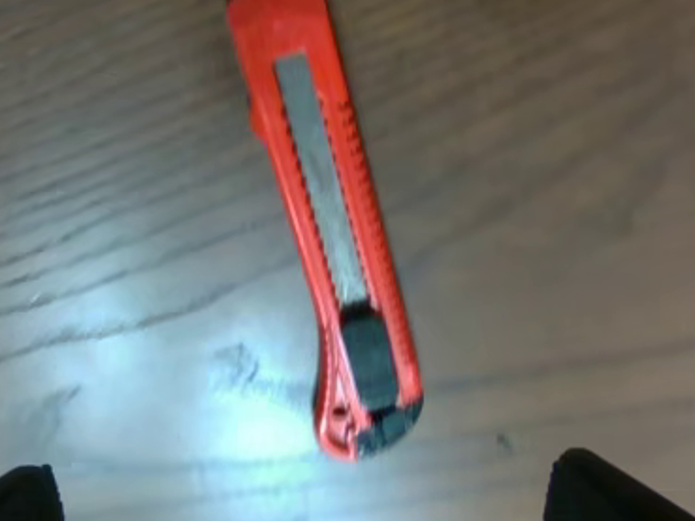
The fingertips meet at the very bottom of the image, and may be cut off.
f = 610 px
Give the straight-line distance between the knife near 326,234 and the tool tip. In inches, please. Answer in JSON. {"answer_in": 3.6}
